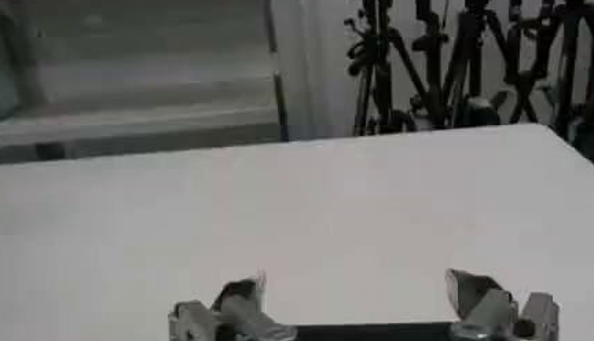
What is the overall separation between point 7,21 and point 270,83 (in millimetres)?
859

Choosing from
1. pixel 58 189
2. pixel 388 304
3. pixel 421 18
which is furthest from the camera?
pixel 421 18

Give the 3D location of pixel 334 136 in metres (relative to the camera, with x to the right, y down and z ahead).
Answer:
(0.146, -0.124, 1.707)

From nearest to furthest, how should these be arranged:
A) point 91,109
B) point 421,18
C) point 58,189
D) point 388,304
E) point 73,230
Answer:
point 388,304, point 73,230, point 58,189, point 421,18, point 91,109

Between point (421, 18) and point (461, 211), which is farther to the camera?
point (421, 18)

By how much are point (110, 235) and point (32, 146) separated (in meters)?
1.308

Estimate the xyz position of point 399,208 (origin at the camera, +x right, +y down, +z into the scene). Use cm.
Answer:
(11.1, 4.1, 48.2)

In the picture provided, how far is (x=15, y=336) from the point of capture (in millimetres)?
378

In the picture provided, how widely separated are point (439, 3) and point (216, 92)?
736 mm

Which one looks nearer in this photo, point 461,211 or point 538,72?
point 461,211

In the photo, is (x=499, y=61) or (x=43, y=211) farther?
(x=499, y=61)

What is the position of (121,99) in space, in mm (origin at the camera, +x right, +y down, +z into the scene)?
(-534, -216, 1481)

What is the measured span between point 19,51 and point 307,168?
138.7 cm

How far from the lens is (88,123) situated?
4.191ft

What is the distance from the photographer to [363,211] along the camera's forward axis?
487 mm

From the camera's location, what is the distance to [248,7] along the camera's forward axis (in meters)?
1.462

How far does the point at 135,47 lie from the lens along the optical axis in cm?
156.2

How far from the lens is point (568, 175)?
1.622 ft

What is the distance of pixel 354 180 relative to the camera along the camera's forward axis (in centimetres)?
56.5

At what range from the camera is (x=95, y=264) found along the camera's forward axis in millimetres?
465

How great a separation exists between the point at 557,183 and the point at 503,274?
192 millimetres

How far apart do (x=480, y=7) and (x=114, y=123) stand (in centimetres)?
101.0

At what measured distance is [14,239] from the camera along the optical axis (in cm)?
54.2
